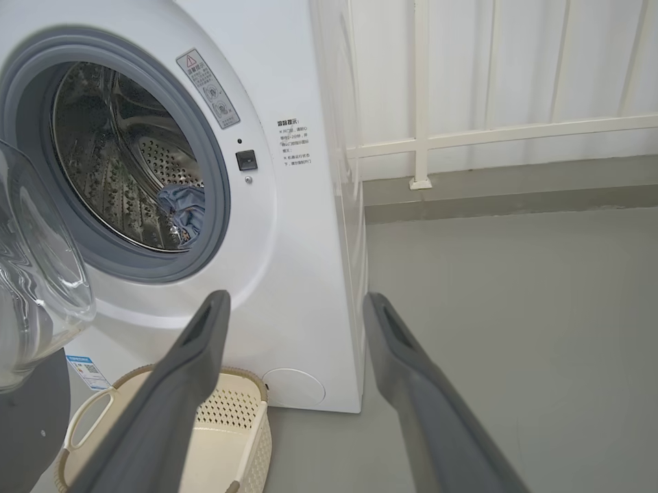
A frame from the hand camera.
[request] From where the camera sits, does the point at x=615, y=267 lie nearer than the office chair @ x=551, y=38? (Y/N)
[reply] office chair not found
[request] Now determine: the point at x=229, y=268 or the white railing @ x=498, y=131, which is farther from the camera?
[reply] the white railing @ x=498, y=131
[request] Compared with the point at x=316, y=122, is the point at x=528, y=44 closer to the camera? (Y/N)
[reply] N
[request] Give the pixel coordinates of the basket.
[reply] x=231, y=417
